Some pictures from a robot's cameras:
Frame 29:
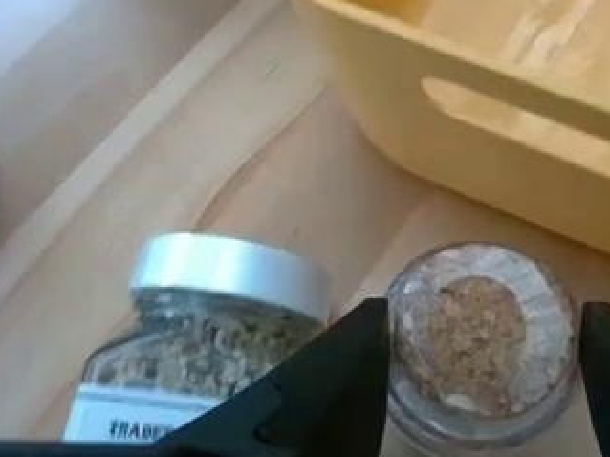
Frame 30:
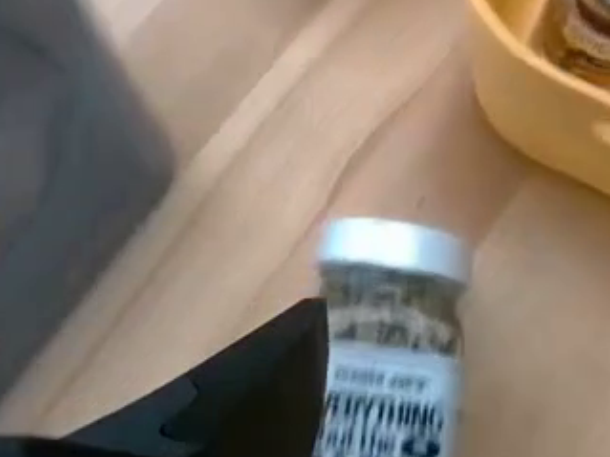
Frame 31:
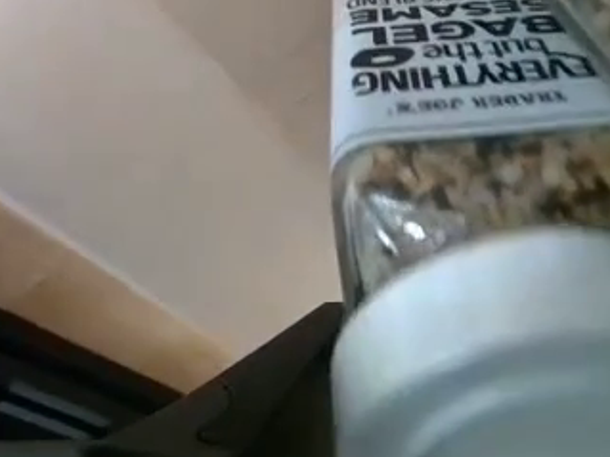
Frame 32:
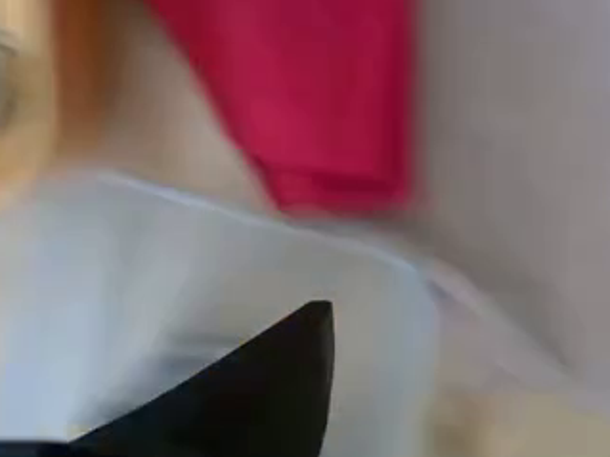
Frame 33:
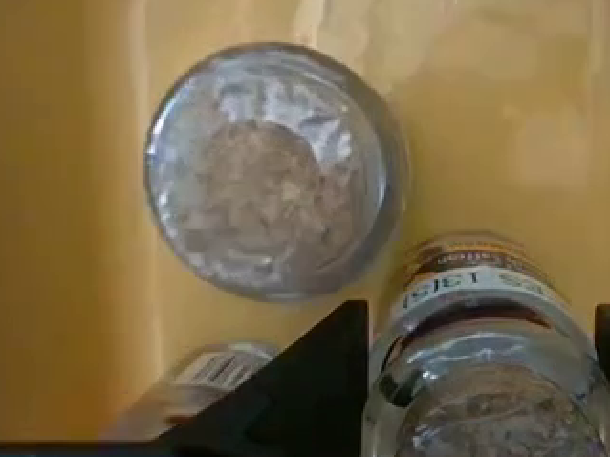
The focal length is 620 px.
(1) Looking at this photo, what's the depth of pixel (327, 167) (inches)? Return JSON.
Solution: {"result_in": 3.4}
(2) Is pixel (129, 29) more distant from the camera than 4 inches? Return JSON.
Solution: {"result": true}
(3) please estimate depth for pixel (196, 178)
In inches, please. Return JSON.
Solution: {"result_in": 3.5}
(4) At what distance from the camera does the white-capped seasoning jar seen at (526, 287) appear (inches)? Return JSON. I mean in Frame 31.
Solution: {"result_in": 2.2}
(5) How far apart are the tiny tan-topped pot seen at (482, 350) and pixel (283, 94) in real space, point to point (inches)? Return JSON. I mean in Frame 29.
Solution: {"result_in": 4.8}
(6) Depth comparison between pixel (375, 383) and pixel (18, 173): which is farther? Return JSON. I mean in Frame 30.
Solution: {"result": "pixel (18, 173)"}
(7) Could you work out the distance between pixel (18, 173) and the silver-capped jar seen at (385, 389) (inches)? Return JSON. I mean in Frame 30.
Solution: {"result_in": 5.8}
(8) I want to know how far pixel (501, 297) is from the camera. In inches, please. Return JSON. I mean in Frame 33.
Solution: {"result_in": 3.5}
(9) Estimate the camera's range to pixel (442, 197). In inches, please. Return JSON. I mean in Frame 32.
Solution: {"result_in": 10.0}
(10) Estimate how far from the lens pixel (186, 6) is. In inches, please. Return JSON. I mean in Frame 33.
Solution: {"result_in": 5.5}
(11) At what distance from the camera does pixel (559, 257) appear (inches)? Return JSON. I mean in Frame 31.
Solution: {"result_in": 2.3}
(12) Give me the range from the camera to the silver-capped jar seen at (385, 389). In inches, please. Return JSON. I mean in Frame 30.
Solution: {"result_in": 5.8}
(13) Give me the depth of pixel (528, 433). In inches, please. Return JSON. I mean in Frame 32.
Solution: {"result_in": 10.5}
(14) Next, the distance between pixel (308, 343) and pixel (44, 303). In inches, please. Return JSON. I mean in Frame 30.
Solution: {"result_in": 5.0}
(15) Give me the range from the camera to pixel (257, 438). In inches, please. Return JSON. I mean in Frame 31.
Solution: {"result_in": 2.5}
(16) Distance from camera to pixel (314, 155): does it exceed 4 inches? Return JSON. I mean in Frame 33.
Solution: {"result": false}
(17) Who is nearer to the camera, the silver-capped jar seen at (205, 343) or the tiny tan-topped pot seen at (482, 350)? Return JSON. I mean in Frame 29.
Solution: {"result": "tiny tan-topped pot"}
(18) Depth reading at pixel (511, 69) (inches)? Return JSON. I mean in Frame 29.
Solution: {"result_in": 3.7}
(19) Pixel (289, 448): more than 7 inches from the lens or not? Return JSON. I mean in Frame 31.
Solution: {"result": false}
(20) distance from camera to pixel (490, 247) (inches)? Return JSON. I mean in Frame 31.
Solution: {"result_in": 2.4}
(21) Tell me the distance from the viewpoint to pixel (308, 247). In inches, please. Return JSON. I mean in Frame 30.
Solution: {"result_in": 8.2}
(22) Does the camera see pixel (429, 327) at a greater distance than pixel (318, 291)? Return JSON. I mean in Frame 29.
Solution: {"result": false}
